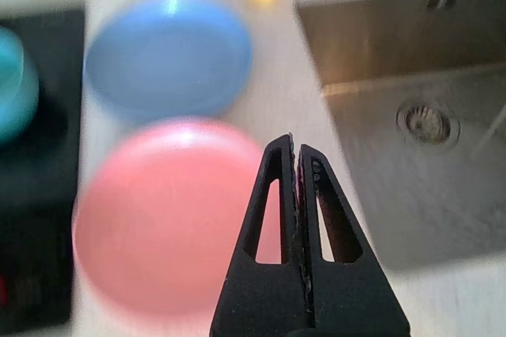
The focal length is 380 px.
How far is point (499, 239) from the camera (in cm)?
60.0
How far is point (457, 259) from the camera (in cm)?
58.4
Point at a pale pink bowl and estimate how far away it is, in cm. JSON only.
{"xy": [164, 200], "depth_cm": 39.4}
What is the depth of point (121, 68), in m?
0.471
